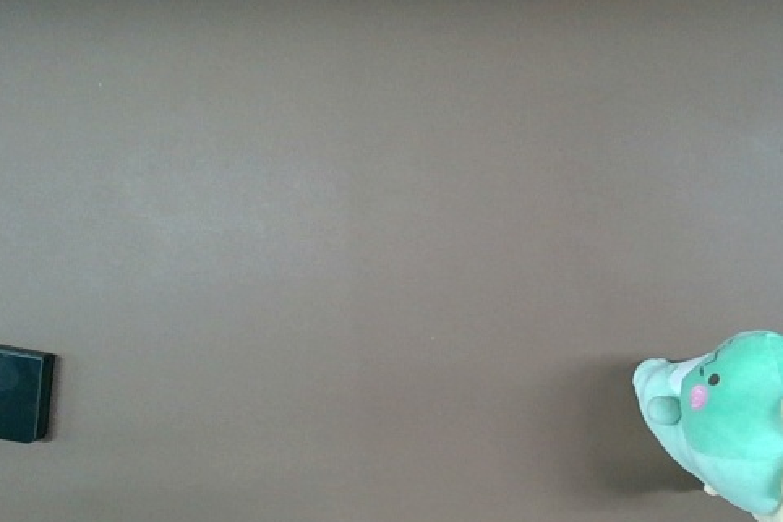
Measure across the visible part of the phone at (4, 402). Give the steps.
Physical size: about 8.5 cm
Edges: (1, 438), (10, 348)
Size in the image = sqrt((10 - 1)^2 + (438 - 348)^2) = 90 px
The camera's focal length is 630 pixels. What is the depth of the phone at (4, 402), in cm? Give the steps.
Depth = focal length * physical size / size in the image = 630 * 8.5 / 90 = 59.5 cm
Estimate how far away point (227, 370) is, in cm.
57.6
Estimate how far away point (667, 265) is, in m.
0.563
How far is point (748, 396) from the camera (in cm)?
40.2
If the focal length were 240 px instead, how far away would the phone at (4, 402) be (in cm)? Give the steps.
Depth = focal length * physical size / size in the image = 240 * 8.5 / 90 = 22.7 cm
